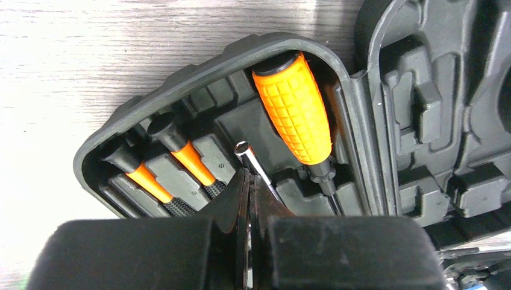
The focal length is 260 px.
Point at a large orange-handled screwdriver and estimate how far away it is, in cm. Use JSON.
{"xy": [286, 84], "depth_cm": 11.1}
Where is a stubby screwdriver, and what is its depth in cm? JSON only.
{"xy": [164, 130], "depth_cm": 12.6}
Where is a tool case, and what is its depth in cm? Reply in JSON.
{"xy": [419, 109], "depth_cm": 13.9}
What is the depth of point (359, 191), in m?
0.173
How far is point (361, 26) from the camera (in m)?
0.113
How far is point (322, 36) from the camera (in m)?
0.133
